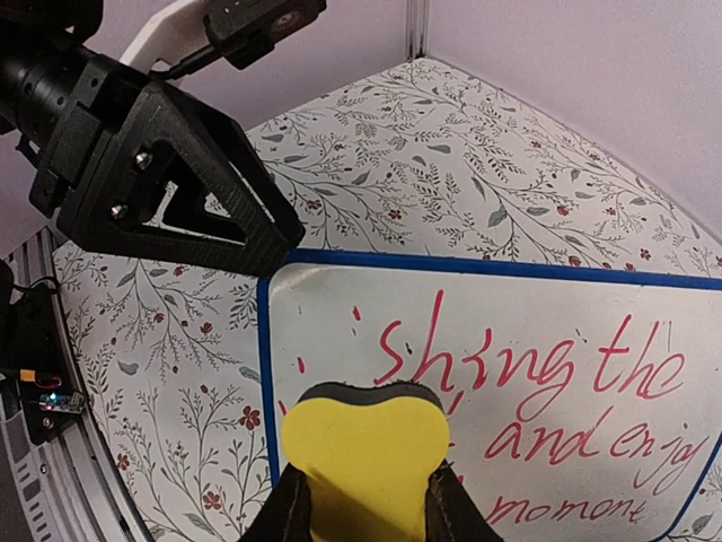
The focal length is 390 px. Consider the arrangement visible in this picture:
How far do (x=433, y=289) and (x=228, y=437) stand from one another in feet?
0.73

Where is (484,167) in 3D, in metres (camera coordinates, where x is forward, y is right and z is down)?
(0.452, 0.151, -0.127)

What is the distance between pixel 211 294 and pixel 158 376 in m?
0.10

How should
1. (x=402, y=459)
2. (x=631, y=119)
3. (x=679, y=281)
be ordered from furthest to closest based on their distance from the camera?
1. (x=631, y=119)
2. (x=679, y=281)
3. (x=402, y=459)

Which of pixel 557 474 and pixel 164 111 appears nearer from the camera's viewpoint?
pixel 164 111

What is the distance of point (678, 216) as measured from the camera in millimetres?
405

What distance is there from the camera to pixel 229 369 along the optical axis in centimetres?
31.4

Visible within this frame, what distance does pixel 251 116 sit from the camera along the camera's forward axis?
55.6 cm

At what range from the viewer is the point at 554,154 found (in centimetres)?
47.1

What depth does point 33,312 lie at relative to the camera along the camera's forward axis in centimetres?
32.1

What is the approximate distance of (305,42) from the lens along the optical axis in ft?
1.76

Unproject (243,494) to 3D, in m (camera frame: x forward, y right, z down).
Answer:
(0.253, -0.093, 0.174)

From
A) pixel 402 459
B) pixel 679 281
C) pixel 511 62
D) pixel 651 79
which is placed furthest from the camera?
pixel 511 62

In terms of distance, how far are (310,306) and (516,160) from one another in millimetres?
397

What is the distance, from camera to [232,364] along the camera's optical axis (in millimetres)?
317

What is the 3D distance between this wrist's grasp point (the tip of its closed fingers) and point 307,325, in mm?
89

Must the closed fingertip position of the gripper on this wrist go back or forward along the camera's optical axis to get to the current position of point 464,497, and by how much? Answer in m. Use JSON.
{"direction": "back", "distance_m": 0.024}

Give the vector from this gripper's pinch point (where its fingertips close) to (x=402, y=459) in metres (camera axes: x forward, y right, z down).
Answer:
(-0.015, 0.007, -0.010)

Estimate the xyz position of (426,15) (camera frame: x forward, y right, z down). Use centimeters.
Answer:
(61.6, 12.2, -48.3)

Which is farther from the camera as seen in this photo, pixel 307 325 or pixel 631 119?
pixel 631 119

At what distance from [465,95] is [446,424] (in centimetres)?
58.8

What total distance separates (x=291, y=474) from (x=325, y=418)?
0.061 feet

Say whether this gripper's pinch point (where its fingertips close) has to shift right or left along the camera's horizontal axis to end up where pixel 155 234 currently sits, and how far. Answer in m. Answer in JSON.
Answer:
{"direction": "left", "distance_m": 0.078}

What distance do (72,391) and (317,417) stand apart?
352mm

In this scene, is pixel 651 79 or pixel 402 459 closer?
pixel 402 459

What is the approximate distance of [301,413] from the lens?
0.08 meters

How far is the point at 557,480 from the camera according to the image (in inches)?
7.11
